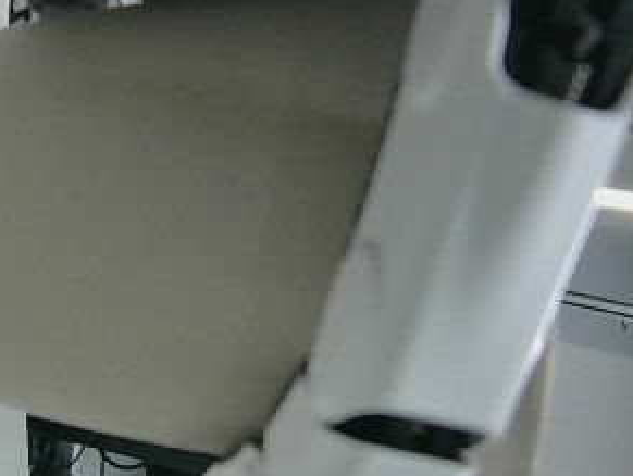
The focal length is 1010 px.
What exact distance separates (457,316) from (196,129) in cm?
5.0

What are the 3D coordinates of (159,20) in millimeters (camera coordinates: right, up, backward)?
(-21, 30, -135)

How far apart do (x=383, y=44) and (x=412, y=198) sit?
0.041 metres

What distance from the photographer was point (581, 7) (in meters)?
0.078

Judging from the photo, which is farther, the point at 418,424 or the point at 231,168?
the point at 231,168

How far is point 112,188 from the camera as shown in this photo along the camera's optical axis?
126mm

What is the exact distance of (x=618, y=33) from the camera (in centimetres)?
8.0

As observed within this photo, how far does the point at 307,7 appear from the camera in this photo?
0.421 ft

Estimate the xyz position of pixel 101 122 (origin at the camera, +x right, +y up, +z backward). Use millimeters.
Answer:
(-28, 15, -129)

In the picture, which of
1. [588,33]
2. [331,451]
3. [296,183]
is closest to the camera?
[588,33]

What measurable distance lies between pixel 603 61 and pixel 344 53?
0.048 m

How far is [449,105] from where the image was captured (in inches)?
3.27

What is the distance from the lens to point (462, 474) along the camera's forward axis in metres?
0.101

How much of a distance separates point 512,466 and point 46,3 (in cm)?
9.4

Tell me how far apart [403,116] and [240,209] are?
0.126 feet

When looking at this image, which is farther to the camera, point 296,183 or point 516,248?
point 296,183

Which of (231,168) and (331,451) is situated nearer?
(331,451)

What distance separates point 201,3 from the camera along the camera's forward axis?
0.135m

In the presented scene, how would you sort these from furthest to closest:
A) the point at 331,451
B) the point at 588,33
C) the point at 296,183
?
the point at 296,183 → the point at 331,451 → the point at 588,33

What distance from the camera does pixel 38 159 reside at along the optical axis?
130mm

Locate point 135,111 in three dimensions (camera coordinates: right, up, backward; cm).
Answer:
(-2.3, 1.6, -12.9)

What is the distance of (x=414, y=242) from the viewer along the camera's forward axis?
0.088m

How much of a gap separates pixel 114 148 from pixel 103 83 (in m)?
0.010
